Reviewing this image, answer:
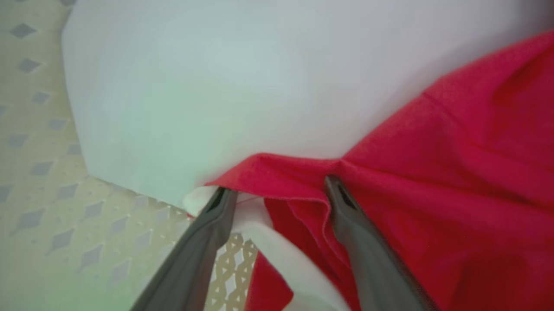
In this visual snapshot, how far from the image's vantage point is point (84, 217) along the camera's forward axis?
95 millimetres

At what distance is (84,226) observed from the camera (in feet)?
0.30

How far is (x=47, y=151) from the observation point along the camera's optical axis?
3.55 inches

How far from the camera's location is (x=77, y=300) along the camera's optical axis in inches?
3.04

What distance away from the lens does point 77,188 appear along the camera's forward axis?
98 millimetres

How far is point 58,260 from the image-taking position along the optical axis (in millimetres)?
79

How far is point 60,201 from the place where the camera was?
0.294 feet

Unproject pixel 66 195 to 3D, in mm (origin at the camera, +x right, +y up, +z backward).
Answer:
(-97, -15, -93)

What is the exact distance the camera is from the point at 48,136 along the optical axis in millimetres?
91

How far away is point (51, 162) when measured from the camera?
0.09 meters
